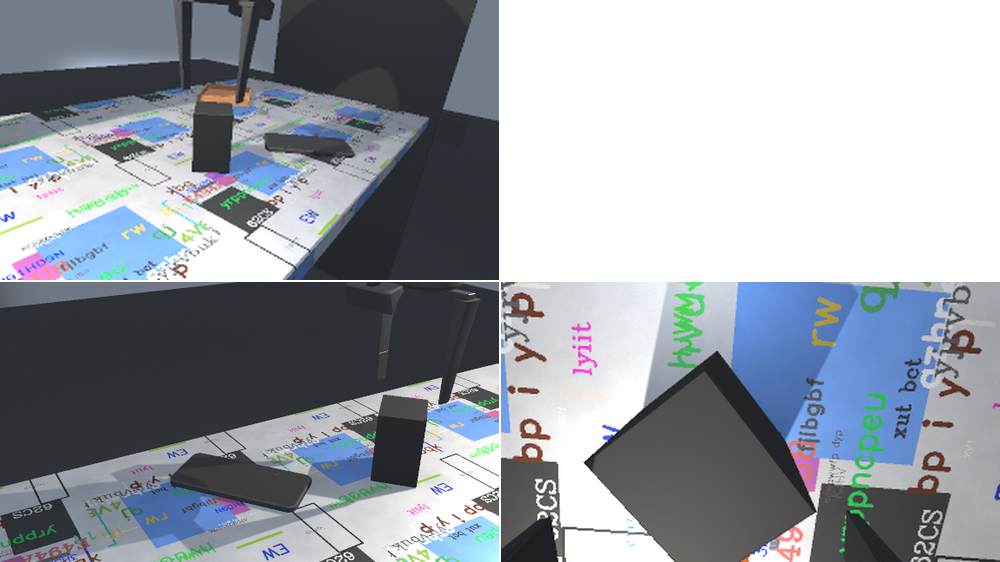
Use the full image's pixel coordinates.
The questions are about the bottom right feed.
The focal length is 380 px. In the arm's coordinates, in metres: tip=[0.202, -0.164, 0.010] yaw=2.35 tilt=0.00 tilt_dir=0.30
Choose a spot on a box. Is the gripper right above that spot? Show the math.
Box: pixel (704, 472)
Where the gripper would land: (703, 508)
Offset right in the picture ≈ 0.001 m
Offset up in the picture ≈ 0.013 m
Picture right, in the arm's axes = (cos(yaw), sin(yaw)) = (cos(2.35), sin(2.35)) = (-0.703, 0.711)
Picture up, in the arm's axes = (-sin(yaw), cos(yaw)) = (-0.711, -0.703)
Move = offset right × picture right + offset up × picture up = 0.001 × (-0.703, 0.711) + 0.013 × (-0.711, -0.703) = (-0.010, -0.008) m
Goal = tip + move = (0.202, -0.164) + (-0.010, -0.008) = (0.192, -0.172) m
Distance to move = √((-0.010)² + (-0.008)²) = 0.013 m
Lined up (within 0.02 m)? 0.013 < 0.02, so yes
